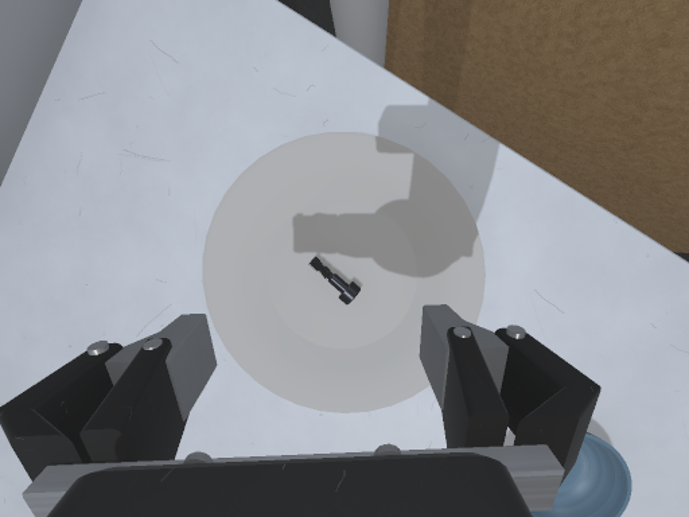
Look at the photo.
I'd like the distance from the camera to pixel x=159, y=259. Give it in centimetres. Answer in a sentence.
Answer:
In this image, the depth of pixel x=159, y=259 is roughly 27.9 cm.
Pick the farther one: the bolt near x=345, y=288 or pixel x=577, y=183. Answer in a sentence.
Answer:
In terms of distance to the camera, between the bolt near x=345, y=288 and pixel x=577, y=183 the larger belongs to pixel x=577, y=183.
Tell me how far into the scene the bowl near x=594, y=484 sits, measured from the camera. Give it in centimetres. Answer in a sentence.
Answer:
In camera coordinates, the bowl near x=594, y=484 has a depth of 25.3 cm.
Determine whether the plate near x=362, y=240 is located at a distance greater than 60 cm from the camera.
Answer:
no
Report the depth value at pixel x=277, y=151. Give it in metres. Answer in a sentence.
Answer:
Pixel x=277, y=151 lies at roughly 0.236 m from the camera.
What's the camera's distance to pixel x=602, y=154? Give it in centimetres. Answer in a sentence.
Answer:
The range from the camera to pixel x=602, y=154 is 67.0 cm.
